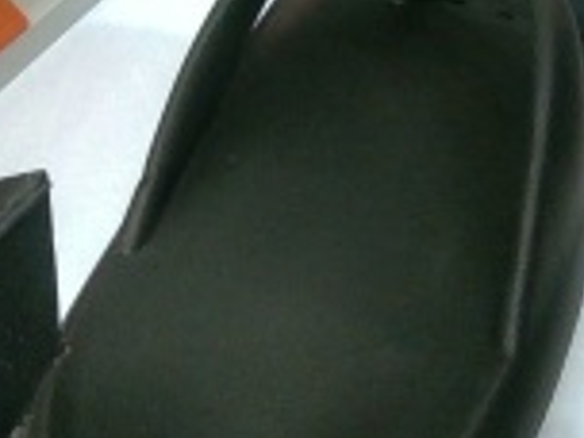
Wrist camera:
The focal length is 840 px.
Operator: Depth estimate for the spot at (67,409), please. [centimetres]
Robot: ~14.6 centimetres
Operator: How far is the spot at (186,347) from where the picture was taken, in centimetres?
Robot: ~15.7 centimetres
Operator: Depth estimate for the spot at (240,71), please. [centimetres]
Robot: ~23.5 centimetres
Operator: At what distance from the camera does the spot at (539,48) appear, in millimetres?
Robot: ~184 millimetres
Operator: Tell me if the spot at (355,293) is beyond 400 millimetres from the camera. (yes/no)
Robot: No
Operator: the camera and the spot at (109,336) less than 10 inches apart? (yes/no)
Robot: Yes
